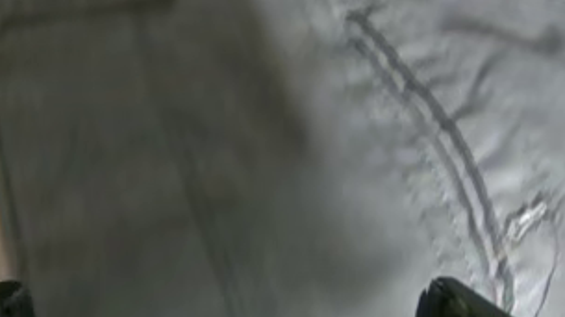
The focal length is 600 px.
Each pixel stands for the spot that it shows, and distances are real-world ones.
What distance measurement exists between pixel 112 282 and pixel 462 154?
125 millimetres

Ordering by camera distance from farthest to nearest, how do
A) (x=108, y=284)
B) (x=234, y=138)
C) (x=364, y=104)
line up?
(x=364, y=104)
(x=234, y=138)
(x=108, y=284)

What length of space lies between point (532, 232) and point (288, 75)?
0.11 meters

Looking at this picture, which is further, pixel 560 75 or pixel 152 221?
pixel 560 75

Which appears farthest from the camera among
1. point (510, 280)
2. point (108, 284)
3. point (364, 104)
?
point (510, 280)

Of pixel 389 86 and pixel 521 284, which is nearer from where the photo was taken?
pixel 389 86

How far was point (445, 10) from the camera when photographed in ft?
0.71

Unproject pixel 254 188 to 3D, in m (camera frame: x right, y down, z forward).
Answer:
(-0.009, 0.008, 0.177)

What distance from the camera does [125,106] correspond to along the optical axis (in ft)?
0.53

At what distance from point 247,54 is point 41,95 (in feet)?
0.20

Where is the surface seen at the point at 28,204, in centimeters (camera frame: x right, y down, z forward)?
(-6.4, 1.2, 14.8)

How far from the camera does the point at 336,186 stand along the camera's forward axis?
0.19 meters

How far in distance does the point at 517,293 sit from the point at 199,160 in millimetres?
127

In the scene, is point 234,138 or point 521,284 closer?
point 234,138

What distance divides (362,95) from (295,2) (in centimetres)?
3.7

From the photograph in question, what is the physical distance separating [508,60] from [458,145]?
0.04m

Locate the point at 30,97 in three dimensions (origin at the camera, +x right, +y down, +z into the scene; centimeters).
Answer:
(-6.6, -1.6, 15.0)

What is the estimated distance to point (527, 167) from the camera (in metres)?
0.23

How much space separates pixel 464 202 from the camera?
0.21 meters

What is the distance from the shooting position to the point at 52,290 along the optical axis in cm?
14.9

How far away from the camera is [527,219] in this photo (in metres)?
0.23

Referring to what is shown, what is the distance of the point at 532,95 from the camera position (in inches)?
9.16

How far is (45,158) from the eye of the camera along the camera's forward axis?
5.93 inches
